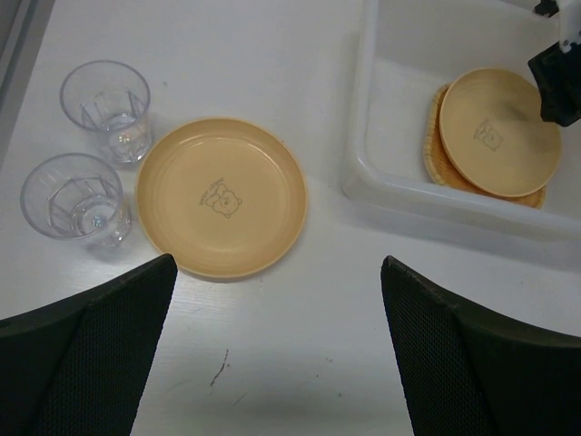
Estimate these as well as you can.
(1) How far away from the viewer does pixel [303, 183] sit?
Solution: The depth at pixel [303, 183] is 17.2 in.
(2) How far away from the viewer does the wicker tray at [435, 150] sit?
Solution: The depth at the wicker tray at [435, 150] is 19.7 in.
(3) How far away from the viewer does the plastic bin at [363, 136] sit?
Solution: The depth at the plastic bin at [363, 136] is 14.2 in.
(4) How far away from the viewer does pixel [551, 143] sit?
Solution: The depth at pixel [551, 143] is 20.8 in.
(5) How far away from the viewer does pixel [369, 315] sit?
Solution: The depth at pixel [369, 315] is 17.1 in.
(6) How far away from the viewer does pixel [193, 138] sit?
Solution: The depth at pixel [193, 138] is 17.2 in.
(7) Find the depth of pixel [189, 14].
Solution: The image puts pixel [189, 14] at a depth of 19.5 in.
(8) Which object, pixel [390, 268] or pixel [360, 322], has more distance to the camera?
Solution: Of pixel [390, 268] and pixel [360, 322], the more distant from the viewpoint is pixel [360, 322].
